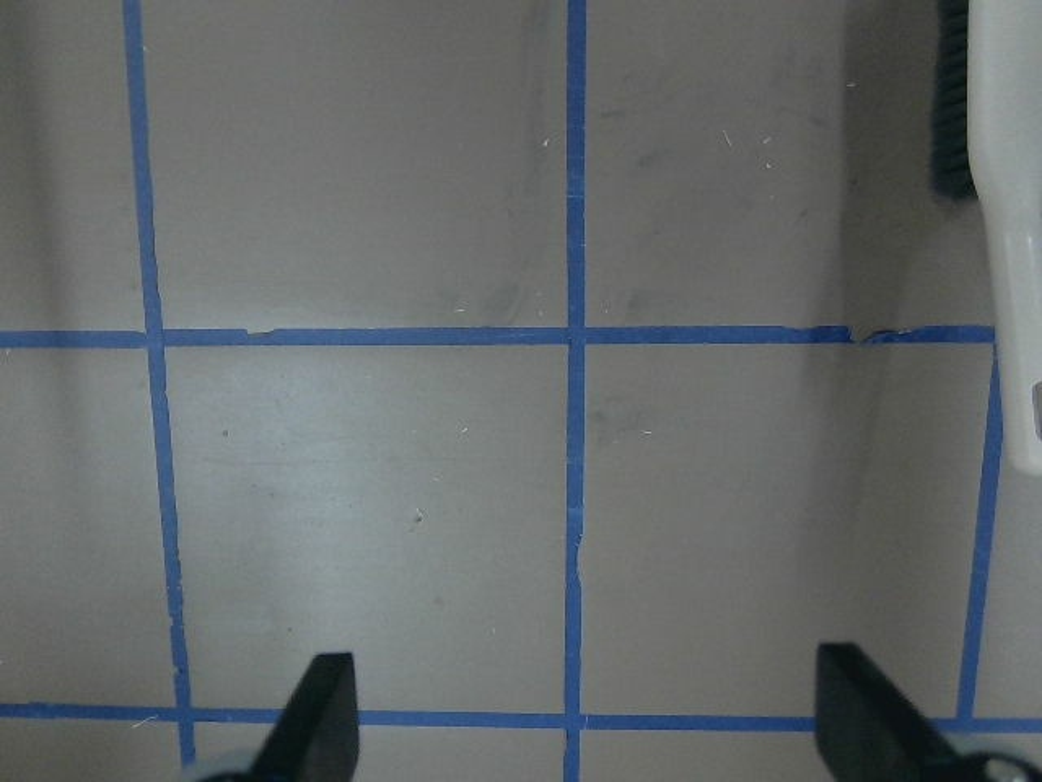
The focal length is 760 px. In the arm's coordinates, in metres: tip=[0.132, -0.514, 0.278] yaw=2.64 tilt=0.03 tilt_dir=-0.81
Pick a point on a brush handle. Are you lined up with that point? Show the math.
Brush handle: at (1003, 114)
Where the gripper would land: (564, 447)
Error right in the image ≈ 0.205 m
Error up in the image ≈ 0.165 m
Image right, in the arm's axes = (cos(yaw), sin(yaw)) = (cos(2.64), sin(2.64)) = (-0.877, 0.481)
Image up, in the arm's axes = (-sin(yaw), cos(yaw)) = (-0.481, -0.877)
Move = error right · image right + error up · image up = 0.205 · (-0.877, 0.481) + 0.165 · (-0.481, -0.877) = (-0.259, -0.046) m
Goal = tip + move = (0.132, -0.514) + (-0.259, -0.046) = (-0.127, -0.560) m
Length of the move = √((-0.259)² + (-0.046)²) = 0.263 m
Lined up (within 0.02 m)? 0.263 ≥ 0.02, so no
